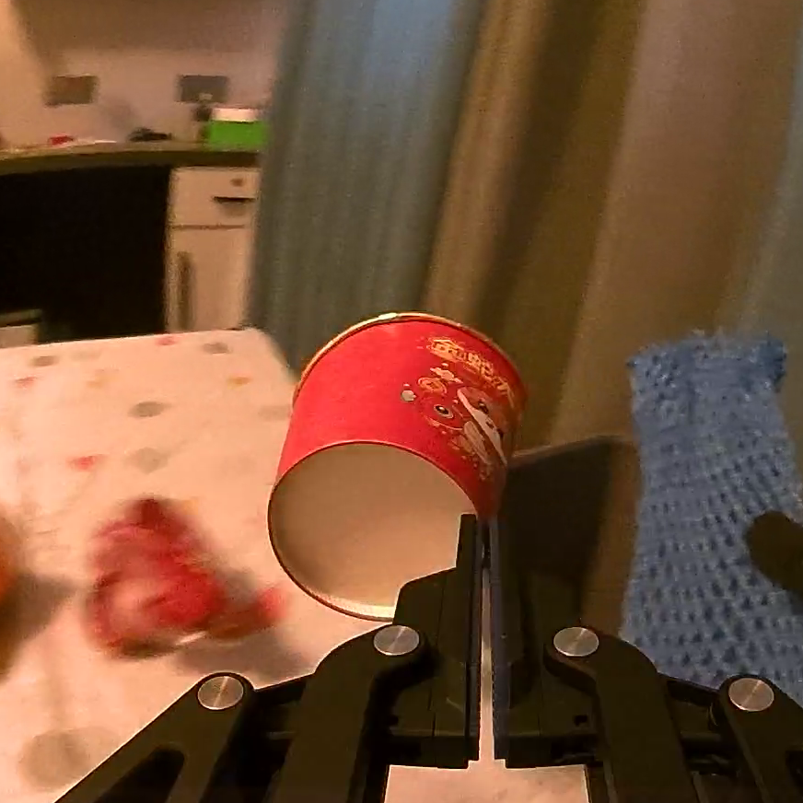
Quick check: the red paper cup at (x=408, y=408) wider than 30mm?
Yes
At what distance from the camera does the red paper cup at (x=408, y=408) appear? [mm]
135mm
